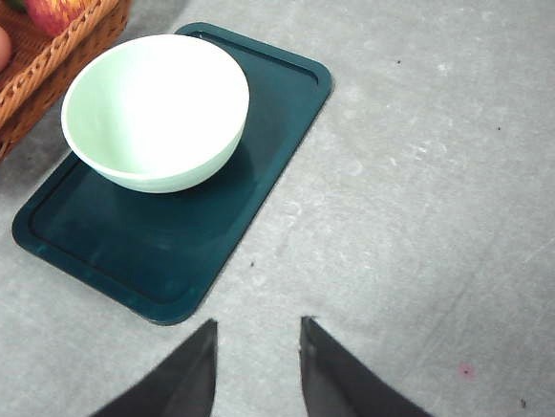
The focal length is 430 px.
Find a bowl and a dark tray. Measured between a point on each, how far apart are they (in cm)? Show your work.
Bowl: at (155, 110), depth ≈ 35.8 cm
Dark tray: at (152, 251), depth ≈ 32.3 cm
Offset across the image ≈ 11.4 cm
Depth offset = 35.8 - 32.3 = 3.5 cm
Distance = √(offset across the image² + depth offset²) = √(11.4² + 3.5²) = 11.9 cm
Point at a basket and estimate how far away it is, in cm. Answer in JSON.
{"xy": [42, 69], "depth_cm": 32.8}
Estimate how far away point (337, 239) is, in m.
0.325
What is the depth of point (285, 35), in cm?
42.2
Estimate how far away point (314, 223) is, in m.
0.332
